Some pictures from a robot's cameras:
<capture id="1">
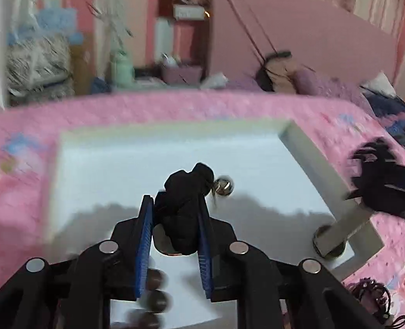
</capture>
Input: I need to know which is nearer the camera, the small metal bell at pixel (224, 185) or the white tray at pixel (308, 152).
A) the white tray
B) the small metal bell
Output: B)
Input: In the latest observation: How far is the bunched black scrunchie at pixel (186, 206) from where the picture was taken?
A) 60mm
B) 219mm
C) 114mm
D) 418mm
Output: C)
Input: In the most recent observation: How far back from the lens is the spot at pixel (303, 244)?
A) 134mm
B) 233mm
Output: B)
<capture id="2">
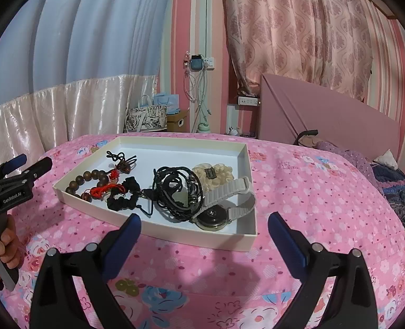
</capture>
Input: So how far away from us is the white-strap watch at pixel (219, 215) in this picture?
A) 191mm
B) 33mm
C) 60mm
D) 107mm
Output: A)
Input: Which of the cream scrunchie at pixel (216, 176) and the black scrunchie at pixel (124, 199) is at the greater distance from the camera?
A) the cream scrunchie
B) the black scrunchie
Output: A)
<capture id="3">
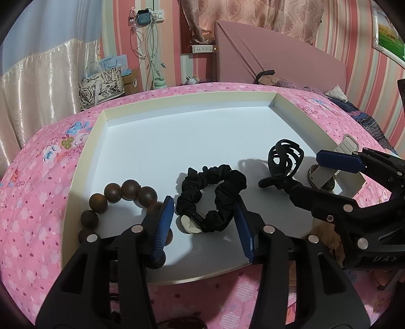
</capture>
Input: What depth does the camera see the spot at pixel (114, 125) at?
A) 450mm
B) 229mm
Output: B)
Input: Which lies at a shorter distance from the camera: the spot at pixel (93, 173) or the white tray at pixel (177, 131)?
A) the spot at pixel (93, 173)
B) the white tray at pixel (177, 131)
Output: A)
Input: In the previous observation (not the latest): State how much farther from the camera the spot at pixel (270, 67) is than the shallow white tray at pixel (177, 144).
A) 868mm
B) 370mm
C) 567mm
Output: C)
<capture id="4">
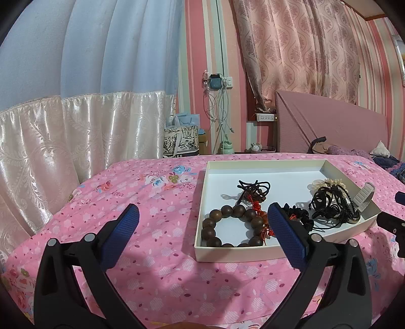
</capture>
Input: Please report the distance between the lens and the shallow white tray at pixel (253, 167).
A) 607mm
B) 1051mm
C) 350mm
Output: C)
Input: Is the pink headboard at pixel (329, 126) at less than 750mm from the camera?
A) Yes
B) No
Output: B)
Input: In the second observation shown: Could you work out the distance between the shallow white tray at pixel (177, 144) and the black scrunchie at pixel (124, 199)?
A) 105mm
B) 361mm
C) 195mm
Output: C)
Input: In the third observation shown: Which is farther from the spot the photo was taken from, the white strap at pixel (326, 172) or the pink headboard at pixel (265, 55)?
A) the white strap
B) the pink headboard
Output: B)
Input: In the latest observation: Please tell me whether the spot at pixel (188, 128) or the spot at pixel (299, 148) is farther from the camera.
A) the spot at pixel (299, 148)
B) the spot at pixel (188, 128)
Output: A)
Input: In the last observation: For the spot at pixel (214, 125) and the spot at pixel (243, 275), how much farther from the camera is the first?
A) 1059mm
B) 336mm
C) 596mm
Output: A)
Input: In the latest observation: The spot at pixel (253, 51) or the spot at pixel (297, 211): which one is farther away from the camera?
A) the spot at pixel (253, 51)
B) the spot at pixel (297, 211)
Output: A)
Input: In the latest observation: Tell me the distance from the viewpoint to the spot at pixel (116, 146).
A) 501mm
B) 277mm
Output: A)
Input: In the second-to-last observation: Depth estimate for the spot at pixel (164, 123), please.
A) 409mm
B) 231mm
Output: B)
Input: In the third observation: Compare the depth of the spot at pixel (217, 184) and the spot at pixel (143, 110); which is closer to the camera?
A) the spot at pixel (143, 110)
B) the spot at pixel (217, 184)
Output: B)
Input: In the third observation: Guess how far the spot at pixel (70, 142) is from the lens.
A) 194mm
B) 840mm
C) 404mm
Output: A)
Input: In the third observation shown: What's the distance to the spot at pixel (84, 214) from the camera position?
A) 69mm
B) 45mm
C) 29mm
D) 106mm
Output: D)
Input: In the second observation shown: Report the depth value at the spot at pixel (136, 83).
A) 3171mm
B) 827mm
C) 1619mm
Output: B)
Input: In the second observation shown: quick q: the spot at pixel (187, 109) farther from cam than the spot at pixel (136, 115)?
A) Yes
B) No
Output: A)
